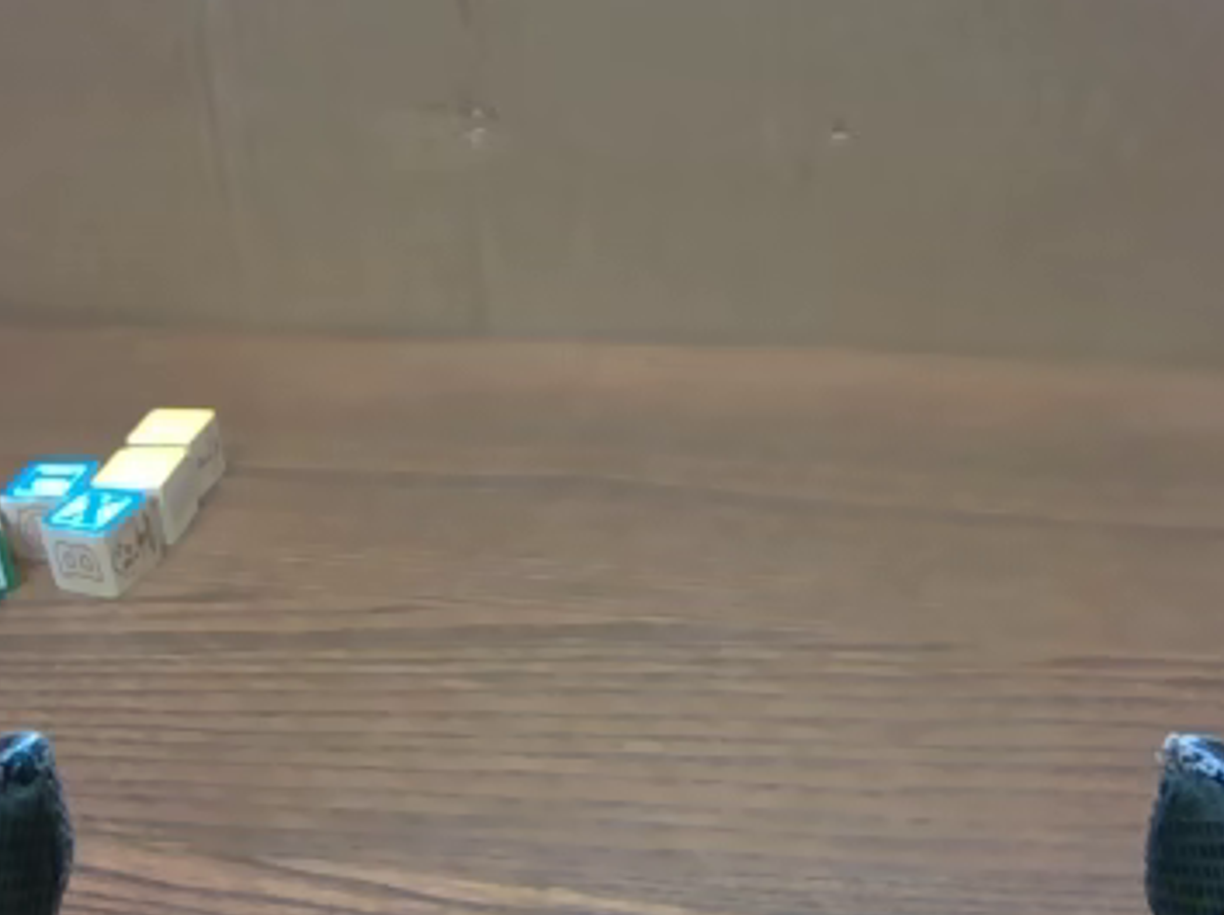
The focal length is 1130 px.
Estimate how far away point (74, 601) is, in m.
0.432
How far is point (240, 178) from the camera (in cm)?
63.5
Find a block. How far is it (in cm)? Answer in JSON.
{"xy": [98, 532], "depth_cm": 42.0}
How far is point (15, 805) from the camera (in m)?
0.087
